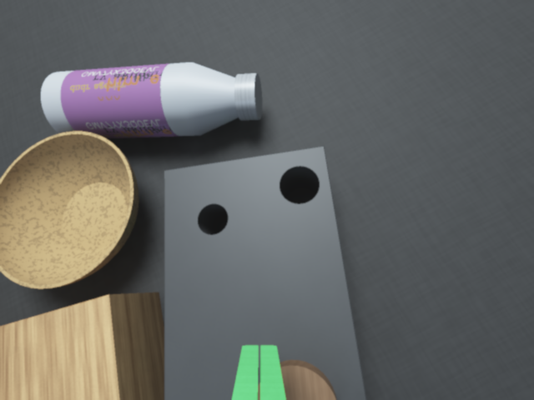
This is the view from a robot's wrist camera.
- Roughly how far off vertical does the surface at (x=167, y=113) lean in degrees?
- Around 38°
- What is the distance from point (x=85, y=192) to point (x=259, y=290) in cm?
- Around 16.3 cm
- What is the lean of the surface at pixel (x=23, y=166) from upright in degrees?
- Around 14°
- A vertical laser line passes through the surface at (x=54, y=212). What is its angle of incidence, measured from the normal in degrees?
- Around 40°
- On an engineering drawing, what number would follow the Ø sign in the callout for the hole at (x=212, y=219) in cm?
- Around 1.8 cm
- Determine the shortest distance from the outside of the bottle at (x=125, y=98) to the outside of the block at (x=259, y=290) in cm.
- Around 3.3 cm
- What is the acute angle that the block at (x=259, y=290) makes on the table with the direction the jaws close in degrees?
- Around 84°
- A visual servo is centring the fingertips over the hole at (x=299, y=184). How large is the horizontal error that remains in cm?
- Around 8.0 cm
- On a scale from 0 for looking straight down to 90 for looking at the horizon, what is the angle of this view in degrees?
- Around 18°
